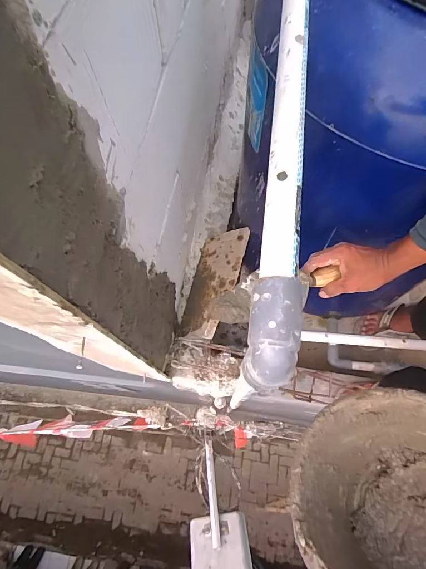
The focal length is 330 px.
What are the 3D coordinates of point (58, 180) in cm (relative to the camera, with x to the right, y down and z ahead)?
(-12.9, -8.7, 27.4)

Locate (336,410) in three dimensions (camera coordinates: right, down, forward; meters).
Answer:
(0.169, 0.172, 0.452)

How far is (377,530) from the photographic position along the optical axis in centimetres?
46.5

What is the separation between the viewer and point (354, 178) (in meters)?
0.644

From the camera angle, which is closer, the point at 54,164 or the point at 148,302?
the point at 54,164

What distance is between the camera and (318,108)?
47.6 cm

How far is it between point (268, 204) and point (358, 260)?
1.071ft

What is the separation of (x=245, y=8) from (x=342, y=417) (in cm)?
152.7

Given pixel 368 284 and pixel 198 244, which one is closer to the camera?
pixel 368 284

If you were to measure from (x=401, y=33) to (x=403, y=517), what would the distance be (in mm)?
651

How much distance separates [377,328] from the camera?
1.050 meters

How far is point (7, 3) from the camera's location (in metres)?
0.195

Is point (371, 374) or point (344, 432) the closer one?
point (344, 432)

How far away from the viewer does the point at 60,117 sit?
0.262 m

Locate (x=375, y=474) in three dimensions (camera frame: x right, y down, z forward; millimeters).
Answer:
(246, 287, 497)

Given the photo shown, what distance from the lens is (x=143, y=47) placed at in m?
0.463

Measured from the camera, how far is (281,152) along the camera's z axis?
253 millimetres

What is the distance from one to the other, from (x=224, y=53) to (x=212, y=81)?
11.4cm

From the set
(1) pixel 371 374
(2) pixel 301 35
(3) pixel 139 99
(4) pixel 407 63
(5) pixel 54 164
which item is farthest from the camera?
(1) pixel 371 374

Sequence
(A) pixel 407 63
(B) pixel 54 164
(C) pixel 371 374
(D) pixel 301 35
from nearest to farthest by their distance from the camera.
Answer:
1. (B) pixel 54 164
2. (D) pixel 301 35
3. (A) pixel 407 63
4. (C) pixel 371 374

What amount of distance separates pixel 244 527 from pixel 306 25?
38.01 inches

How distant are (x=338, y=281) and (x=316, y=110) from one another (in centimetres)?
26.1

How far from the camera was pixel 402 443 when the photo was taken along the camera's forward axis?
1.563 ft
